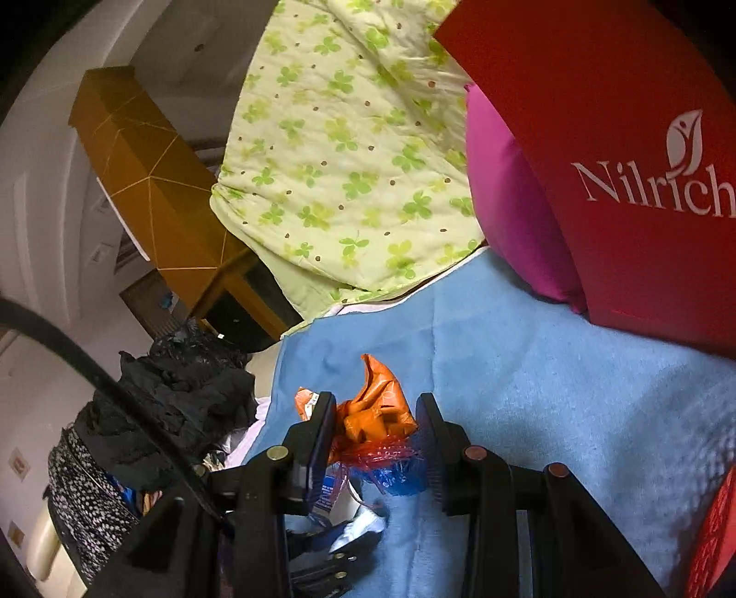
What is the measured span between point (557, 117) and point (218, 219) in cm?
131.3

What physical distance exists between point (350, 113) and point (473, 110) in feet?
1.870

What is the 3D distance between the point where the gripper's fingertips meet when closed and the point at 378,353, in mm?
444

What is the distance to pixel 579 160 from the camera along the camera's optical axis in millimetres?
129

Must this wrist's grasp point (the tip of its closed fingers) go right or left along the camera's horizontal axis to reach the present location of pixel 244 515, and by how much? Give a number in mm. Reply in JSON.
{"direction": "left", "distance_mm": 32}

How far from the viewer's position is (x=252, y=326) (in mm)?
1139

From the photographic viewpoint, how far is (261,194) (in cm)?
98.9

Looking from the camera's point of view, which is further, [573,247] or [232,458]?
[232,458]

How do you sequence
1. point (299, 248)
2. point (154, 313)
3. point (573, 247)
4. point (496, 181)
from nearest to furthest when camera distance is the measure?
point (573, 247) → point (496, 181) → point (299, 248) → point (154, 313)

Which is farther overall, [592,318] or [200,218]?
[200,218]

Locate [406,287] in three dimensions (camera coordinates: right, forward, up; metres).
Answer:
(0.093, 0.771, 0.100)

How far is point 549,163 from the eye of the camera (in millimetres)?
159

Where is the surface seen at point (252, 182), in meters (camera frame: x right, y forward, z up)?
(-0.491, 0.975, 0.577)

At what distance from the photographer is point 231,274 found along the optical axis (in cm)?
103.6

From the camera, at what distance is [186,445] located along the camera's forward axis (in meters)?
0.625

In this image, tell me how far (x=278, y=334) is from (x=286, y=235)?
40.3 cm

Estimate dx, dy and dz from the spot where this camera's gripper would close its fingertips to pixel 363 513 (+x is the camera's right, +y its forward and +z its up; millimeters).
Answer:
(-10, 103, -149)

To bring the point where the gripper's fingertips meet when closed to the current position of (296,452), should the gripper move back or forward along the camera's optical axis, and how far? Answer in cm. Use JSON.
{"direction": "back", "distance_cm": 5.0}

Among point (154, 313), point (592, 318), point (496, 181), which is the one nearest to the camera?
point (592, 318)

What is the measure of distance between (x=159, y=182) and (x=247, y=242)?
0.533 m

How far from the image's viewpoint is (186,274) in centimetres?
106.6

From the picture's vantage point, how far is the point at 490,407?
0.284 metres

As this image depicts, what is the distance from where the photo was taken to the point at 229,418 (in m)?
0.750

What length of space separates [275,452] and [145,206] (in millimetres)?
1429

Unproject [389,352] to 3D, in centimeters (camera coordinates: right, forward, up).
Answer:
(3.3, 54.3, -5.6)

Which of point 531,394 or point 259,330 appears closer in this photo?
point 531,394

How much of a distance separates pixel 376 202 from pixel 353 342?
498 millimetres
